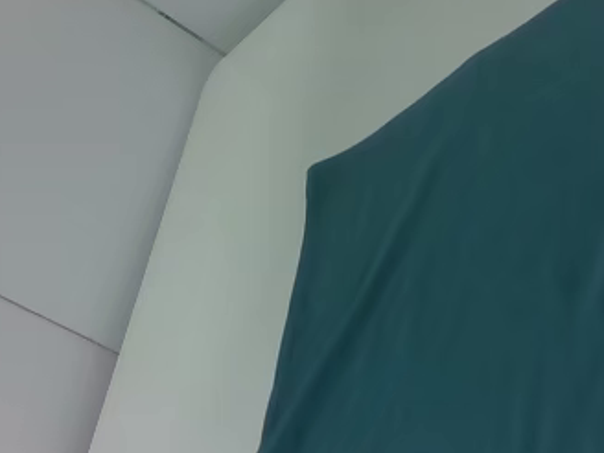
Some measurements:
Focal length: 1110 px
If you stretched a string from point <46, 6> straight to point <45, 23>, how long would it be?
0.8 inches
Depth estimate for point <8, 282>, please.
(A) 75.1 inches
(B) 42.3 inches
B
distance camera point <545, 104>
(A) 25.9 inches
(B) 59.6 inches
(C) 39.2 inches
A
